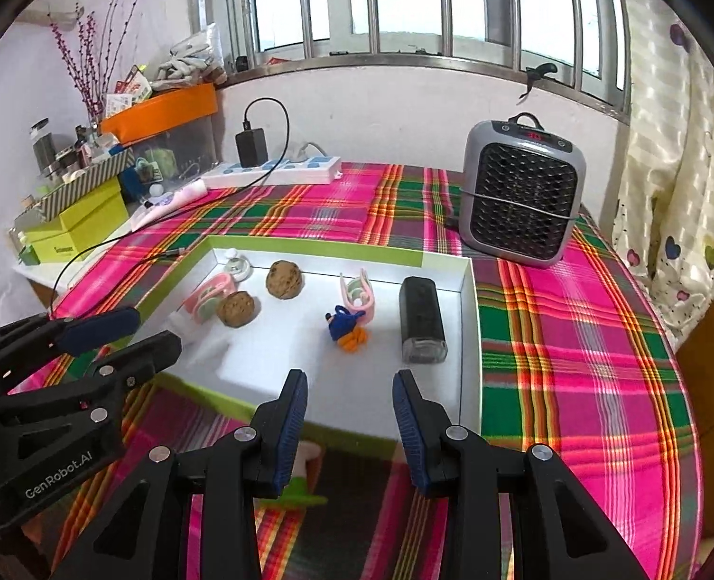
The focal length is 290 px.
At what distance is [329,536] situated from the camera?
0.10 meters

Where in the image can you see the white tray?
(471, 338)

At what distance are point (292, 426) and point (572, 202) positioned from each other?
27.0 cm

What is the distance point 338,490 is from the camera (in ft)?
0.41

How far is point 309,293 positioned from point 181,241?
0.708ft

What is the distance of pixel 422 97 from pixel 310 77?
231mm

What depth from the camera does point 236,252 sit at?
0.23 m

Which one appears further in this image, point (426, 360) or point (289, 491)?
point (426, 360)

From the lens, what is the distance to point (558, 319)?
0.678ft

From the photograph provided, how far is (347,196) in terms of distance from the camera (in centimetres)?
38.8

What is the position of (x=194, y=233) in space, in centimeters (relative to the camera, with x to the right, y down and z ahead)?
(-21.2, -7.7, 33.7)

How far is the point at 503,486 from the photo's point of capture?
6.2 centimetres

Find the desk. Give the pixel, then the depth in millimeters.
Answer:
(587, 366), 167 millimeters

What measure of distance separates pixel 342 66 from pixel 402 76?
0.393 ft

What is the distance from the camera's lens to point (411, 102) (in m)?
0.48

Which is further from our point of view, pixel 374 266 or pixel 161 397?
pixel 374 266

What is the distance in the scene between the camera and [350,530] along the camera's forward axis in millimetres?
108

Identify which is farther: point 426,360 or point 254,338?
point 254,338

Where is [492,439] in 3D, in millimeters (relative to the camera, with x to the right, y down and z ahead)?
(79, 85, 140)
